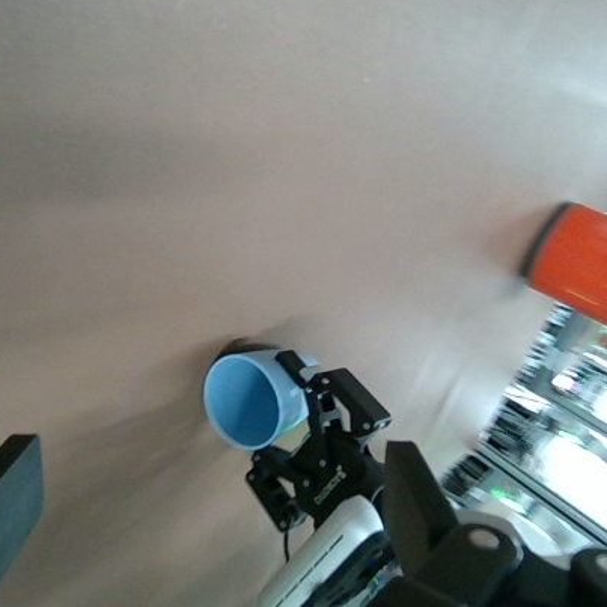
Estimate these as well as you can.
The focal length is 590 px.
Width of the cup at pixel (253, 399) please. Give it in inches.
About 3in
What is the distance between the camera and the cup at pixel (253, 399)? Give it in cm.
About 52cm
